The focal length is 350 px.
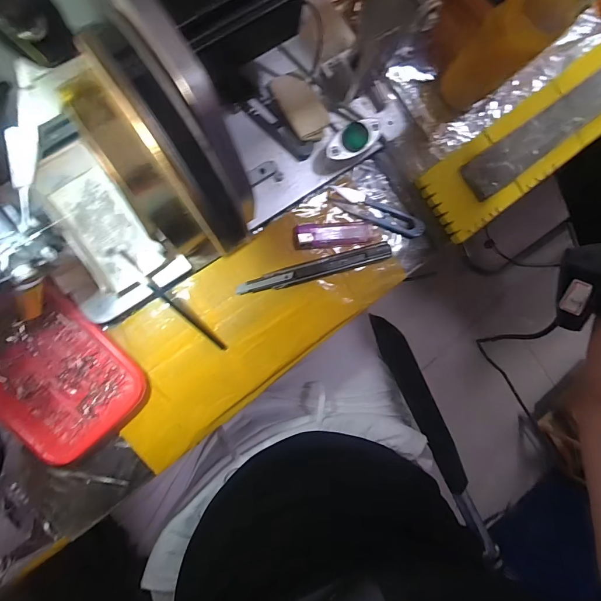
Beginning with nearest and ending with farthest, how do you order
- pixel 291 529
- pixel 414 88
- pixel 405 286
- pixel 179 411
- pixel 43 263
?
pixel 43 263 → pixel 179 411 → pixel 414 88 → pixel 291 529 → pixel 405 286

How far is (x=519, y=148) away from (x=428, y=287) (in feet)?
3.207

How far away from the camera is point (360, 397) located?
0.525m

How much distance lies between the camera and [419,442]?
1.657 ft

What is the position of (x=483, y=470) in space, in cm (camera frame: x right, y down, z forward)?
(67.3, 62.6, 130.5)

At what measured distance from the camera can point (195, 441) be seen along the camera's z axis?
0.343m

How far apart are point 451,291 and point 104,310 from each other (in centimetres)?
121.0

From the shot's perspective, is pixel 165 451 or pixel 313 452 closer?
pixel 165 451

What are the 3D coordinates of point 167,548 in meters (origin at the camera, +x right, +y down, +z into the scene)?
(-0.167, 0.311, 0.446)

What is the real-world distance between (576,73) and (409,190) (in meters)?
0.241

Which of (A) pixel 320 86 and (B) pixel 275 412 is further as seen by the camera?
(B) pixel 275 412

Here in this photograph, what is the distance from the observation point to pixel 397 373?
549mm

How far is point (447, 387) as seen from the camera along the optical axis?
136.1cm

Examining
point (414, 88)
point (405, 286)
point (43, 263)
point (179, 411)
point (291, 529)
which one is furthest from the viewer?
point (405, 286)

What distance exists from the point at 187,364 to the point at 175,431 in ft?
0.208

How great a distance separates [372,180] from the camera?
0.365m

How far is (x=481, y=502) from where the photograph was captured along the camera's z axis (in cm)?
128.4

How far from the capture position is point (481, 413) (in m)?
1.321

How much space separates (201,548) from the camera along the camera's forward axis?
431mm

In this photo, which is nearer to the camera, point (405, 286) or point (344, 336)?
point (344, 336)

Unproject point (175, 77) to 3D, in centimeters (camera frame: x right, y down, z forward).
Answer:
(-4.8, -8.6, 13.7)

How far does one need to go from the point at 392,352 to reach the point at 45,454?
43.7cm

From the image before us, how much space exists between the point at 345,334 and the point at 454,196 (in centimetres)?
23.9
